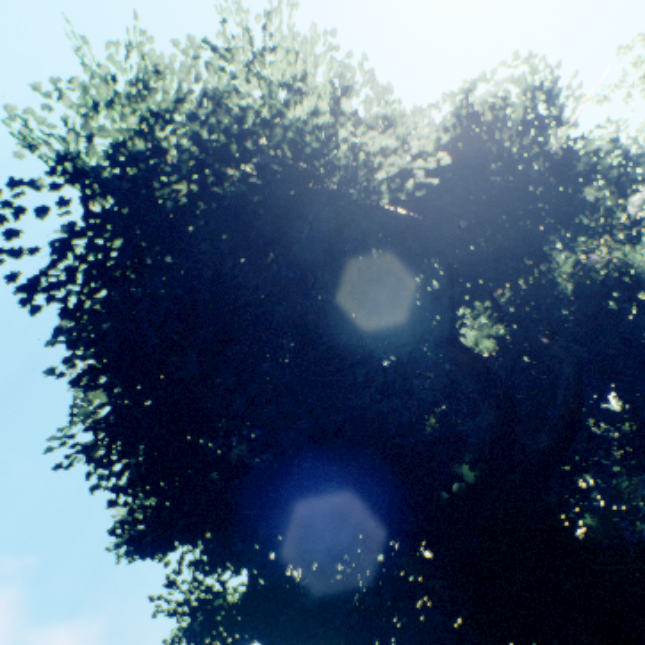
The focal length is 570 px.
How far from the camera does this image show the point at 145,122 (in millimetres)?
17740

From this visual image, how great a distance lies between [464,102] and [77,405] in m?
21.2

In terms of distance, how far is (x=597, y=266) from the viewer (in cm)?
2478

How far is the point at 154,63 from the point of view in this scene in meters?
15.9

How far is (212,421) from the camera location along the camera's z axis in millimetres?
20217

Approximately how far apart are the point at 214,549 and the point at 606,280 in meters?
18.8

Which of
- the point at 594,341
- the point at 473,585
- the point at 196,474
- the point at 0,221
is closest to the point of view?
the point at 0,221

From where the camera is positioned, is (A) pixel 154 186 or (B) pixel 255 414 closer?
(A) pixel 154 186

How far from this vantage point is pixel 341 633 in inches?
692

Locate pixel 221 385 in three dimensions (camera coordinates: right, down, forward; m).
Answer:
(-3.69, 2.45, 21.25)

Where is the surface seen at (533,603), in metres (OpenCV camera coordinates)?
(6.44, 8.57, 16.05)

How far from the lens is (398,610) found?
19.4 meters

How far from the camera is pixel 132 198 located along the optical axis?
572 inches

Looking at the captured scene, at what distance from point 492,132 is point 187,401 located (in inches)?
552

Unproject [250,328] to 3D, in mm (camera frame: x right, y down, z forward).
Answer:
(-1878, 253, 15341)

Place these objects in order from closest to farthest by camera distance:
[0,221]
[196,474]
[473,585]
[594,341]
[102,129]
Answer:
1. [0,221]
2. [473,585]
3. [102,129]
4. [196,474]
5. [594,341]

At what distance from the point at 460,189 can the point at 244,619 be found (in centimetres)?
2018

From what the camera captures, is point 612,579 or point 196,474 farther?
point 196,474

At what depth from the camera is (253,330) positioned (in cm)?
1540

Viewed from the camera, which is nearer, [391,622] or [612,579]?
[612,579]

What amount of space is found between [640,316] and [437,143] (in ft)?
39.4

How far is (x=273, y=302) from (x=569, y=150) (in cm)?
1082

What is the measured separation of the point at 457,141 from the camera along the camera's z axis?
16880 mm
